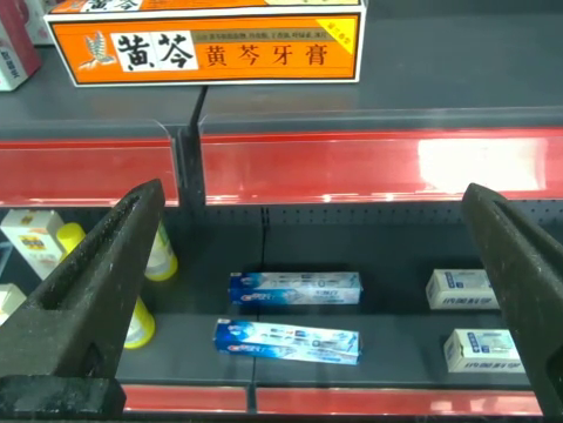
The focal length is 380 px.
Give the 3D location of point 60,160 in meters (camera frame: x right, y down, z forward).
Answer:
(-0.130, -0.030, 0.224)

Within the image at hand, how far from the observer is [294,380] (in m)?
0.522

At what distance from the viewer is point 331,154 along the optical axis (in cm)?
21.8

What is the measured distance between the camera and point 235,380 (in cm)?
52.7

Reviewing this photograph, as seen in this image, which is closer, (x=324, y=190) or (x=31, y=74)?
(x=324, y=190)

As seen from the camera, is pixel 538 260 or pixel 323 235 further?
pixel 323 235

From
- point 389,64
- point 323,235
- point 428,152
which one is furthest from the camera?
point 323,235

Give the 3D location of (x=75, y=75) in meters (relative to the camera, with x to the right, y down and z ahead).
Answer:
(-0.135, -0.089, 0.251)

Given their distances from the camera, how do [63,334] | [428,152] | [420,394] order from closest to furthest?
[63,334] < [428,152] < [420,394]

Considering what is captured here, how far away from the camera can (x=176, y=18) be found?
22.3 centimetres

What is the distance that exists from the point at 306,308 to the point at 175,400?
0.763 feet

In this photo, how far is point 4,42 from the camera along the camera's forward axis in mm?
250

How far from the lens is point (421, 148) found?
217mm

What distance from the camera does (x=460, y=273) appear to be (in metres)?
0.570

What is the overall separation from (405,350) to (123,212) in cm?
52.9

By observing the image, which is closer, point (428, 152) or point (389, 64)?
point (428, 152)

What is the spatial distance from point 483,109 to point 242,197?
0.148 m

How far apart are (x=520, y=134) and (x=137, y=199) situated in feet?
0.688

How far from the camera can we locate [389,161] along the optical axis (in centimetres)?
22.0

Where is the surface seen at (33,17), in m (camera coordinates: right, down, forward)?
(-0.187, -0.146, 0.287)

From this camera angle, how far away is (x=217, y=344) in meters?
0.537

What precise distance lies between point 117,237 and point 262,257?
572 millimetres

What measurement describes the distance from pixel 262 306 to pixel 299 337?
95mm
